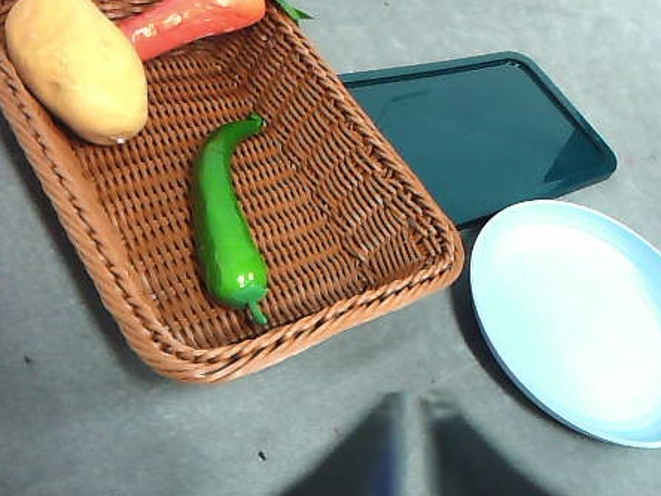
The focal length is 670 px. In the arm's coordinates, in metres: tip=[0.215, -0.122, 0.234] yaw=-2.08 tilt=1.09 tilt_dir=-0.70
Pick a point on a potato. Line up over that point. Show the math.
Potato: at (78, 64)
Where the gripper would land: below the image
Gap right in the image ≈ -0.140 m
Gap up in the image ≈ 0.254 m
Image right, in the arm's axes = (cos(yaw), sin(yaw)) = (cos(-2.08), sin(-2.08)) = (-0.487, -0.873)
Image up, in the arm's axes = (-sin(yaw), cos(yaw)) = (0.873, -0.487)
Move = gap right × image right + gap up × image up = -0.140 × (-0.487, -0.873) + 0.254 × (0.873, -0.487) = (0.290, -0.001) m
Target = tip + move = (0.215, -0.122) + (0.290, -0.001) = (0.505, -0.123) m
Length of the move = √(0.290² + (-0.001)²) = 0.290 m
Lined up before moving (within 0.02 m)? 0.290 ≥ 0.02, so no
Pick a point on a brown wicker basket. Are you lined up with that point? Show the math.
Brown wicker basket: at (375, 292)
Where the gripper would land: below the image
Gap right in the image ≈ 0.031 m
Gap up in the image ≈ 0.154 m
Image right, in the arm's axes = (cos(yaw), sin(yaw)) = (cos(-2.08), sin(-2.08)) = (-0.487, -0.873)
Image up, in the arm's axes = (-sin(yaw), cos(yaw)) = (0.873, -0.487)
Move = gap right × image right + gap up × image up = 0.031 × (-0.487, -0.873) + 0.154 × (0.873, -0.487) = (0.119, -0.102) m
Target = tip + move = (0.215, -0.122) + (0.119, -0.102) = (0.334, -0.224) m
Length of the move = √(0.119² + (-0.102)²) = 0.157 m
Lined up (within 0.02 m)? 0.157 ≥ 0.02, so no
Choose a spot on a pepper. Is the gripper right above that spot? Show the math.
Pepper: at (227, 224)
Where the gripper would land: below the image
Gap right in the image ≈ -0.048 m
Gap up in the image ≈ 0.195 m
Image right, in the arm's axes = (cos(yaw), sin(yaw)) = (cos(-2.08), sin(-2.08)) = (-0.487, -0.873)
Image up, in the arm's axes = (-sin(yaw), cos(yaw)) = (0.873, -0.487)
Move = gap right × image right + gap up × image up = -0.048 × (-0.487, -0.873) + 0.195 × (0.873, -0.487) = (0.194, -0.053) m
Target = tip + move = (0.215, -0.122) + (0.194, -0.053) = (0.409, -0.175) m
Length of the move = √(0.194² + (-0.053)²) = 0.201 m
Lined up (within 0.02 m)? 0.201 ≥ 0.02, so no
